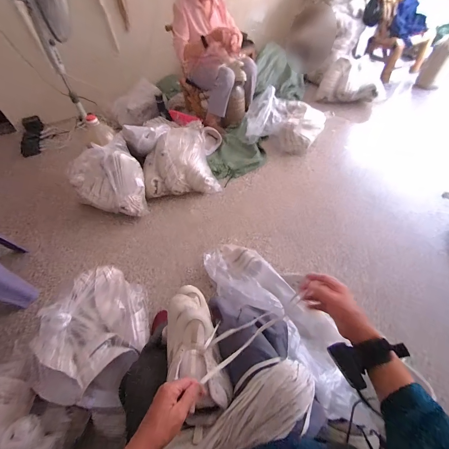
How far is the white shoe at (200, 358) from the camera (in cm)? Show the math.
Opposite edges: (185, 285), (221, 408)
Real size parallel to the image plane ≈ 29.9 cm
Size in pixels = √((221 - 185)² + (408 - 285)²) = 128 px
Focal length ≈ 240 px
Depth = focal length × real size / size in pixels = 240 × 29.9 / 128 = 56.1 cm
